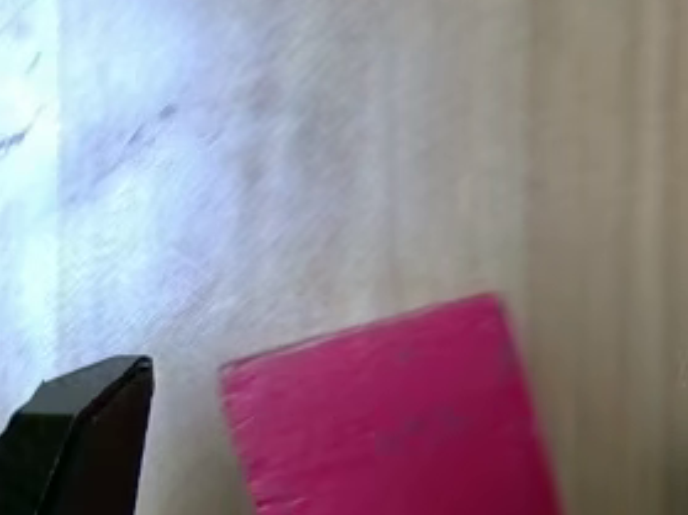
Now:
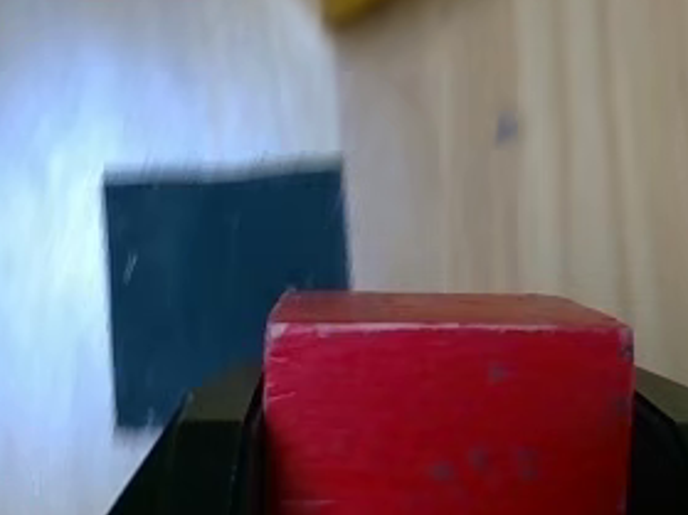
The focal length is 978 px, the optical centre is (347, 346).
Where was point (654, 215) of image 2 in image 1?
out of view
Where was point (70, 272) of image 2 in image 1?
out of view
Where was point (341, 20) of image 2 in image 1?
out of view
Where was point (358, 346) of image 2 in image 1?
moved
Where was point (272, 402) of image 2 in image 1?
on the gripper
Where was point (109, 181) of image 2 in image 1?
out of view
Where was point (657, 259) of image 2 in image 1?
out of view
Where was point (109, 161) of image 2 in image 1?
out of view
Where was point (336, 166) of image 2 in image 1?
out of view
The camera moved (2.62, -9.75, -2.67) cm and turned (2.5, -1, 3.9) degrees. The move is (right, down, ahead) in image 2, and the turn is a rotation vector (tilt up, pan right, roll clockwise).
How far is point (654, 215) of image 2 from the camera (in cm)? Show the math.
In image 1: out of view, so can't triangulate
Estimated depth ≈ 20.5 cm
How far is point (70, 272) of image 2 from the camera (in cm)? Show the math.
In image 1: out of view, so can't triangulate
Estimated depth ≈ 20.1 cm
